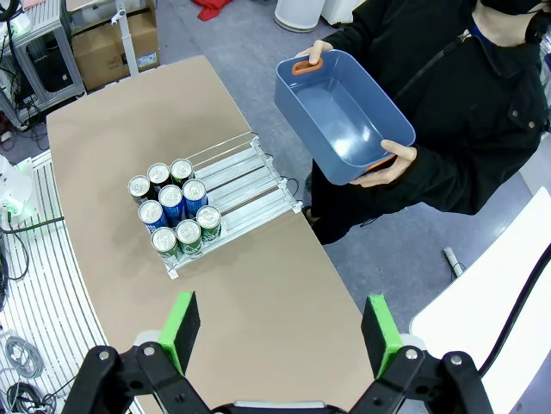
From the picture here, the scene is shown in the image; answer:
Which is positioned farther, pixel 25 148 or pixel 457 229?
pixel 457 229

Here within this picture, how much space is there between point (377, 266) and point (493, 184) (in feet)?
4.30

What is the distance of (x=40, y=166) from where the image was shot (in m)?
0.86

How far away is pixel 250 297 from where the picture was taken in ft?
2.39

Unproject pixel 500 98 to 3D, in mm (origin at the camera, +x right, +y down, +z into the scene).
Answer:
(450, -232, 468)

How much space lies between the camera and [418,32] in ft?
1.73

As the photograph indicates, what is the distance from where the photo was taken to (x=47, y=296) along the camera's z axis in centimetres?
73.5

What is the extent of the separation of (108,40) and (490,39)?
6.667ft

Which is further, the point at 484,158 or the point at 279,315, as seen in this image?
the point at 279,315

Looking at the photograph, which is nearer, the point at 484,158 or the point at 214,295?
the point at 484,158

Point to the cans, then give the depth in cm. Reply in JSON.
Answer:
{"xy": [171, 212], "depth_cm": 64.9}

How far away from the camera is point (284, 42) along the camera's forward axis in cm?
229.6

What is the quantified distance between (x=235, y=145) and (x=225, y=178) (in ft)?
0.37

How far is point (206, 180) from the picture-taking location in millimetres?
810

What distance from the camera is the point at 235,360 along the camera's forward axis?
26.32 inches

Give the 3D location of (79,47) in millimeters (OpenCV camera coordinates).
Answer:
(-1266, -1090, 1509)

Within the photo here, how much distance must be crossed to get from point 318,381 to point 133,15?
7.598 ft

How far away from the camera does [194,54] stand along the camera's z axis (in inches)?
82.14
